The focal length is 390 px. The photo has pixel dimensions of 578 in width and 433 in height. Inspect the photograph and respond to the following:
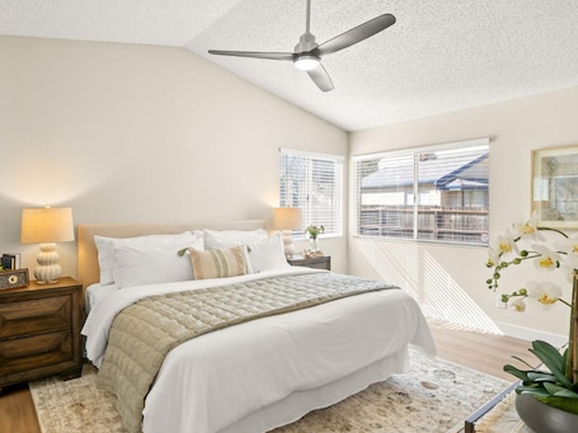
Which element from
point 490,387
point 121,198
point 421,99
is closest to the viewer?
point 490,387

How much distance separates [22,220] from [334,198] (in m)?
3.90

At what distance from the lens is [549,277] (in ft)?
12.5

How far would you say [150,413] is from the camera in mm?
1826

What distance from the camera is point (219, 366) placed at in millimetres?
1890

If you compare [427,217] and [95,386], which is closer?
[95,386]

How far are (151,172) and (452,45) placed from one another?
9.73ft

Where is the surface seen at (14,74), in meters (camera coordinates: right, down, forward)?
(-2.25, -1.17, 3.09)

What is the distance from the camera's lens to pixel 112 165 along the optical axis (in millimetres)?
3632

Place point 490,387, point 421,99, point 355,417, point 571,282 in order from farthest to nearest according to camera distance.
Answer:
point 421,99
point 490,387
point 355,417
point 571,282

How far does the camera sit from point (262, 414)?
2182mm

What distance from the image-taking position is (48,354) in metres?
2.84

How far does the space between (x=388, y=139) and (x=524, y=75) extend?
179 centimetres

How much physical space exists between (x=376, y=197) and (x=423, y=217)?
0.76 meters

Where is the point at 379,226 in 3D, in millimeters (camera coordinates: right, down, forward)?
(1218, 138, 5498)

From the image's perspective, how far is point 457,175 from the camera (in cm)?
465

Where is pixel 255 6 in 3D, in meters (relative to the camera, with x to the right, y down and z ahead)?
(-0.27, -1.68, 3.15)

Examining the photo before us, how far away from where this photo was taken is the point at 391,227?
5327 mm

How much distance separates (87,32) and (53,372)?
2781 millimetres

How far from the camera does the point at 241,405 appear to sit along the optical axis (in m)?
1.95

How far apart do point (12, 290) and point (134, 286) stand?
836 mm

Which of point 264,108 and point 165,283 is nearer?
point 165,283

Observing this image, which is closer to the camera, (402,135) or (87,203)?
(87,203)
